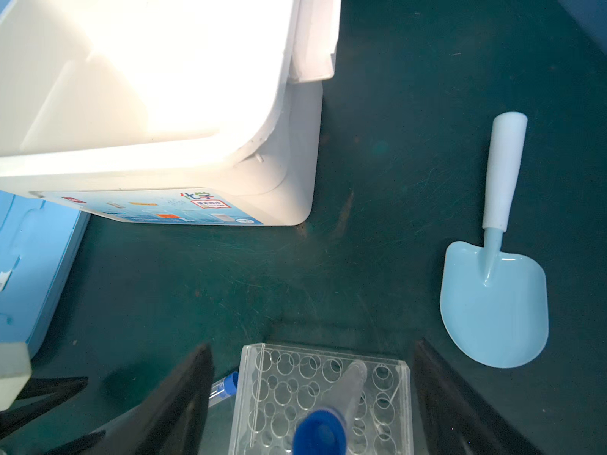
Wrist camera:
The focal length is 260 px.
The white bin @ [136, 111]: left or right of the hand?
I'd say left.
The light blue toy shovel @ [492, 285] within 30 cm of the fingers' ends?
yes
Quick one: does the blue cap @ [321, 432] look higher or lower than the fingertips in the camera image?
In the camera image, the blue cap @ [321, 432] appears lower than the fingertips.
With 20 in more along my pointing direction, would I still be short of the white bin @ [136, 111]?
no
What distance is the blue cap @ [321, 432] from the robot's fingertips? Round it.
Something like 2 cm.
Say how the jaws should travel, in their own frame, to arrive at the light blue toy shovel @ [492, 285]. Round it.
Go 16 cm to the right, 6 cm down and 10 cm forward.
